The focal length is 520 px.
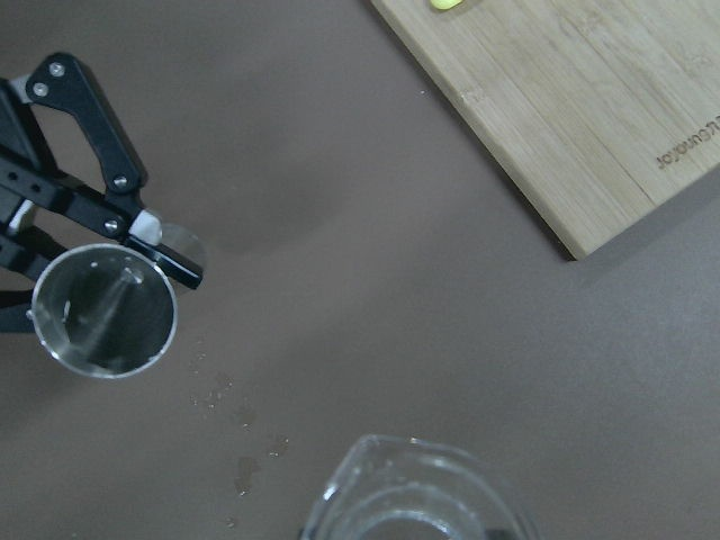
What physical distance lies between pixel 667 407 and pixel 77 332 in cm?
36.0

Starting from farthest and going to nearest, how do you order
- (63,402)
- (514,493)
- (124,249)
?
(63,402) > (514,493) > (124,249)

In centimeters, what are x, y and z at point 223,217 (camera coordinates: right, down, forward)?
(-10.4, -3.8, 39.3)

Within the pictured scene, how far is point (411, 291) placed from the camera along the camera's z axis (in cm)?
37.6

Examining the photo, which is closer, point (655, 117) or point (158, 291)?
point (158, 291)

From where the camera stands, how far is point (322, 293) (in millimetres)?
378

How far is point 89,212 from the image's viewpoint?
20.1cm

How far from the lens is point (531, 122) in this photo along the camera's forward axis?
1.262 ft

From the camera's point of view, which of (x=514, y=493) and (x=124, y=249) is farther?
(x=514, y=493)

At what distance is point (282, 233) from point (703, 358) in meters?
0.310

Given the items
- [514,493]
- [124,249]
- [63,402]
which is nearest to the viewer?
[124,249]

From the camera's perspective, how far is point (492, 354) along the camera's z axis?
1.197 ft

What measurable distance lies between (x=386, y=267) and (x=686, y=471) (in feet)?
0.798

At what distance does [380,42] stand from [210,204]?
189 mm

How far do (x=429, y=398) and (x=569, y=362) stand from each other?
0.101 meters

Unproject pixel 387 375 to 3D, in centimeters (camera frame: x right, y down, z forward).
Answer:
(1.8, 7.5, 36.4)

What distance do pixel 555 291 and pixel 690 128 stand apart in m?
0.156

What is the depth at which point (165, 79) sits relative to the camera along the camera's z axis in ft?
1.380

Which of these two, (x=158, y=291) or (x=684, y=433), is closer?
(x=158, y=291)

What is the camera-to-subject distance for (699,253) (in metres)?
0.376

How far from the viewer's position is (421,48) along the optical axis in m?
0.402

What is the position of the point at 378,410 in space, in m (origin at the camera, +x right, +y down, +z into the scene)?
(0.012, 0.098, 0.359)

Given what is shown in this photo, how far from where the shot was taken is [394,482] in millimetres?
346
